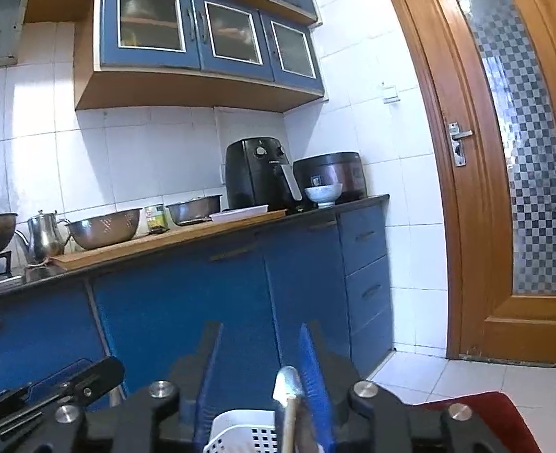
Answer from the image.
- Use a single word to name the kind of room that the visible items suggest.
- Kitchen
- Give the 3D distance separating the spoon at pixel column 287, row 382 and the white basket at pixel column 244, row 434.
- Approx. 19.7 cm.
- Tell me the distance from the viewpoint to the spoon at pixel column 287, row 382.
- Approx. 14.4 cm.
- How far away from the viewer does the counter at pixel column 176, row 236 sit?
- Approx. 68.0 cm.
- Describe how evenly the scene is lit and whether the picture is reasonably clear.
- The room is brightly lit, with some shadow on the lower cabinets, and the picture is reasonably clear.
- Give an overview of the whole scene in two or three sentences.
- A room with white tiled walls has blue cabinets above and below a long counter holding metal bowls, a metal pot and black appliances. A brown wooden door with a patterned glass panel stands on the right. Dark gripper parts, a white perforated container and a dark red surface are visible along the bottom.
